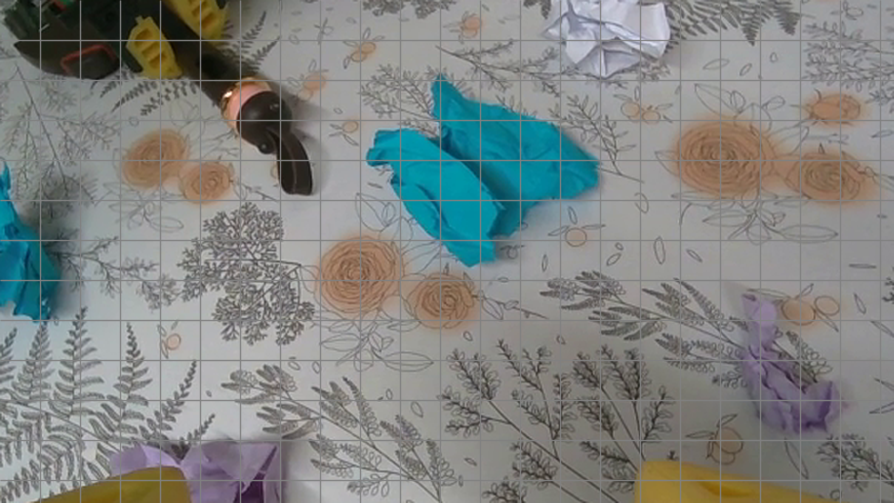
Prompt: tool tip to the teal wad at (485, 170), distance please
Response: 0.200 metres.

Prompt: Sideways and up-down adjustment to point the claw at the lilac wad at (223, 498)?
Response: 0.065 metres to the left; 0.095 metres down.

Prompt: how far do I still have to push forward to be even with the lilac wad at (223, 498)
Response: 0.090 metres.

